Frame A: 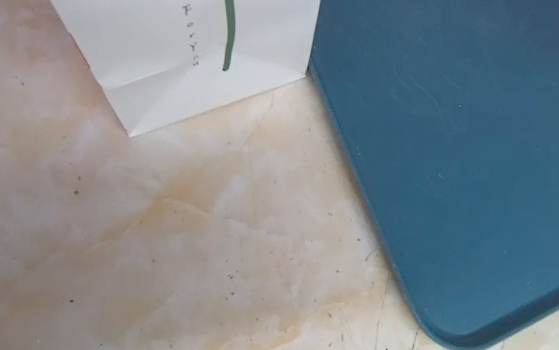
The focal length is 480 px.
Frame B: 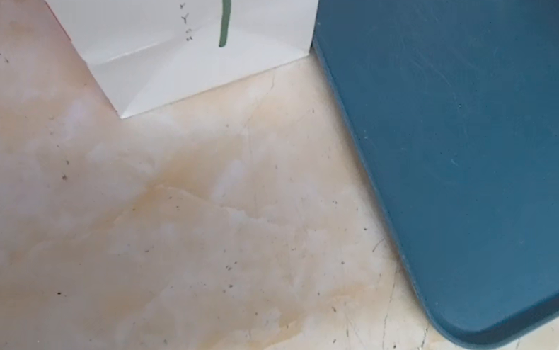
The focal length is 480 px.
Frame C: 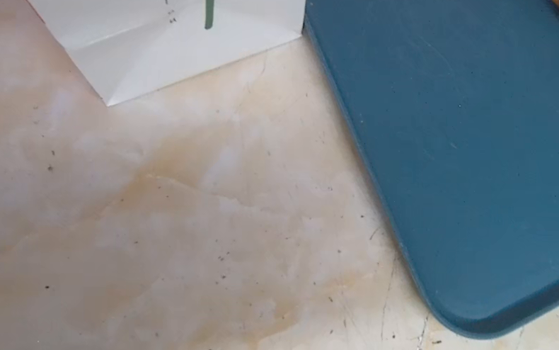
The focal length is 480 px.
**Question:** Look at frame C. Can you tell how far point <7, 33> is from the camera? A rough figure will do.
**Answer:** roughly 28 cm

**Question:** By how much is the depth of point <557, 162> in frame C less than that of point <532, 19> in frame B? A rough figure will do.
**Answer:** 4 cm

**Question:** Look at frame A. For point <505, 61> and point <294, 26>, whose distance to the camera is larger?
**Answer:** point <505, 61>

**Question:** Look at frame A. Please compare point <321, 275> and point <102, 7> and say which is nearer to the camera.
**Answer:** point <102, 7>

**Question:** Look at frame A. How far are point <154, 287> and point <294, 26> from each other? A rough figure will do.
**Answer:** roughly 15 cm

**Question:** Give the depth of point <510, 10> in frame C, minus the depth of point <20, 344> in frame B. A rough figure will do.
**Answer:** 4 cm

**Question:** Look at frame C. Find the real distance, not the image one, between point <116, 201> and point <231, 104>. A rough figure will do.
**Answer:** roughly 7 cm

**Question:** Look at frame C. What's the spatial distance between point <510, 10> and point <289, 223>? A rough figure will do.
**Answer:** roughly 19 cm

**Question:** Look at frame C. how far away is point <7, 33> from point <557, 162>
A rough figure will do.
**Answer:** roughly 31 cm

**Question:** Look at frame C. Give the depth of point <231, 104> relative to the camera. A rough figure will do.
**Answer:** roughly 27 cm

